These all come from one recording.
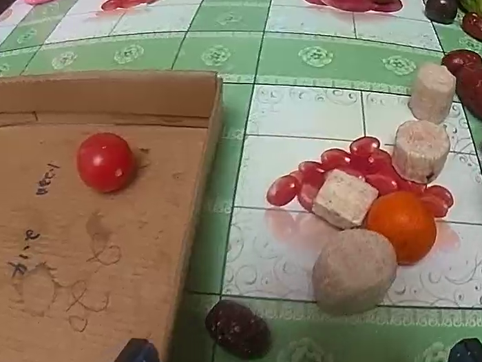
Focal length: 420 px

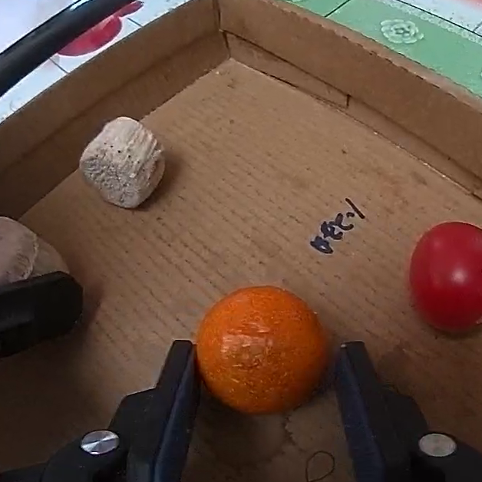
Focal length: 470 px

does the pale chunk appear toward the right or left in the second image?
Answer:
Left.
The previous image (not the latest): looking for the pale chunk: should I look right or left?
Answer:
Right.
